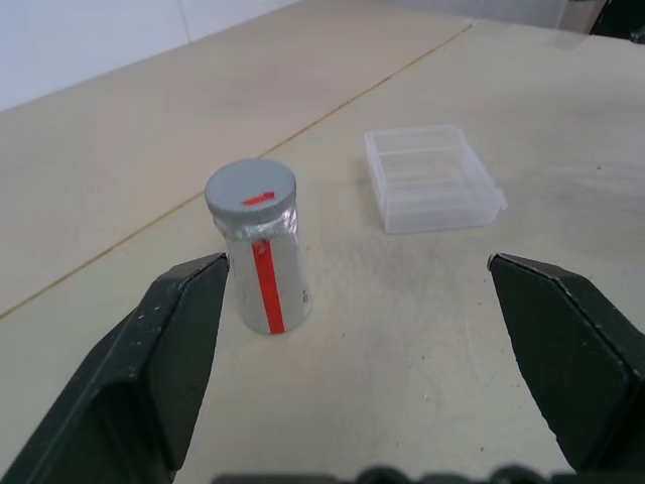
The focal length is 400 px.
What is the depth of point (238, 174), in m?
0.21
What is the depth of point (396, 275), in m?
0.29
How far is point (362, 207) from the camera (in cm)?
34.0
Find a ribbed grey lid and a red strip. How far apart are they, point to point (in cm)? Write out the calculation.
Ribbed grey lid: pixel (249, 192), depth ≈ 20.2 cm
Red strip: pixel (263, 257), depth ≈ 21.6 cm
Gap across the image ≈ 3.4 cm
Depth gap = 21.6 - 20.2 = 1.4 cm
Straight-line distance = sqrt(gap across the image^2 + depth gap^2) = sqrt(3.4^2 + 1.4^2) = 3.7 cm
